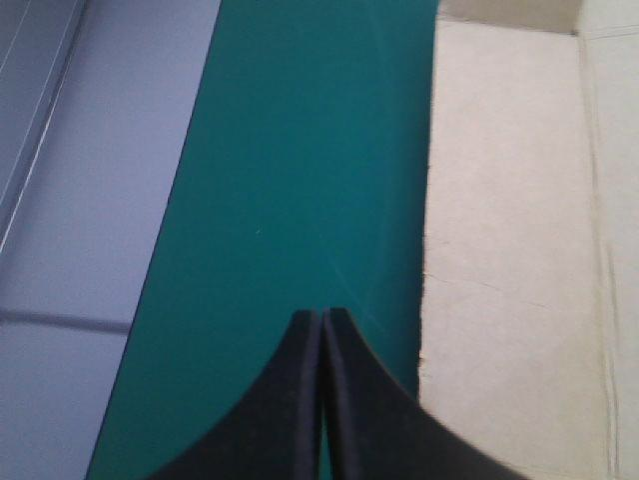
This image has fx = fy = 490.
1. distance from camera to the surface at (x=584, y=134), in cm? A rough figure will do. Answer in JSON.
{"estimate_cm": 32}
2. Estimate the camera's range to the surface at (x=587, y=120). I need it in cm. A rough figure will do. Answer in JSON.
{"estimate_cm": 32}
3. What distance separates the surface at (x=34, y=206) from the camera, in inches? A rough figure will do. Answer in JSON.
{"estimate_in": 19}
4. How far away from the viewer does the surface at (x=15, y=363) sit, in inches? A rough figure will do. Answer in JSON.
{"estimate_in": 16}
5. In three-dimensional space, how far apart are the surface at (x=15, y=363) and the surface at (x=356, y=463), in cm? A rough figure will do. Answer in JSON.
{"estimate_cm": 45}
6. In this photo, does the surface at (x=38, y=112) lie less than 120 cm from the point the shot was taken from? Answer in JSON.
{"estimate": true}
